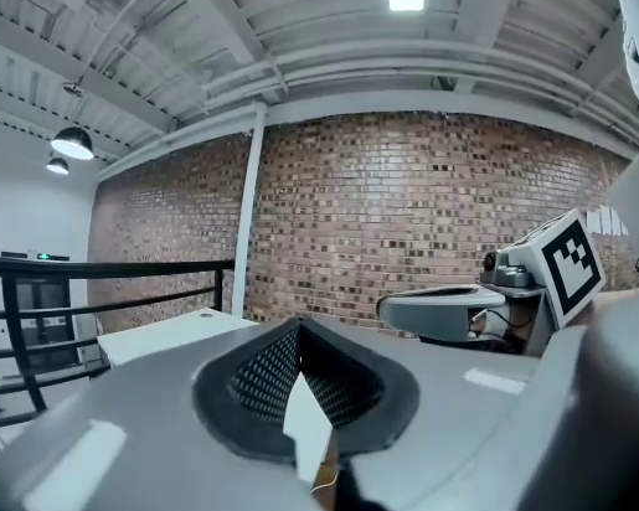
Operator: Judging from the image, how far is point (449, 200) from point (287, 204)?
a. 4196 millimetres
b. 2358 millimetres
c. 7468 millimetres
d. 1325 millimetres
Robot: d. 1325 millimetres
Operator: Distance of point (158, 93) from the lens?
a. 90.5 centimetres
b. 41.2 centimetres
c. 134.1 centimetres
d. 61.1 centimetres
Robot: c. 134.1 centimetres
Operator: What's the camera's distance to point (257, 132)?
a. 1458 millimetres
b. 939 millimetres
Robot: a. 1458 millimetres
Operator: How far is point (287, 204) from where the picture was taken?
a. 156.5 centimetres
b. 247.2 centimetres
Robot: a. 156.5 centimetres
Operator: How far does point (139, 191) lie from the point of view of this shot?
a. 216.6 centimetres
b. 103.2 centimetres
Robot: a. 216.6 centimetres
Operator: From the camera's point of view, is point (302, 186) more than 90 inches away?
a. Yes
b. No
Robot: b. No
